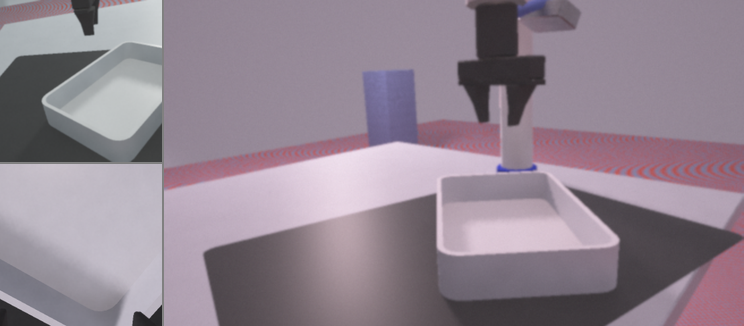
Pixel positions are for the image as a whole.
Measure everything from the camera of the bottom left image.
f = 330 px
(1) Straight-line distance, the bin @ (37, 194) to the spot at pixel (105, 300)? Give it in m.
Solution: That's roughly 0.121 m.
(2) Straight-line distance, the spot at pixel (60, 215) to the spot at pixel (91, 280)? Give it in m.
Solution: That's roughly 0.069 m.
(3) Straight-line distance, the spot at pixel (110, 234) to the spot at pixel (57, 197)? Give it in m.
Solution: That's roughly 0.057 m.
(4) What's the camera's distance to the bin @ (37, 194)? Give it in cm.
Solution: Approximately 28.2 cm.
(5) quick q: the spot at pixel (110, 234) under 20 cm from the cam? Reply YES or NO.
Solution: NO.
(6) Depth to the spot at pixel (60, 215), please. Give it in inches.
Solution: Approximately 11.4 in.
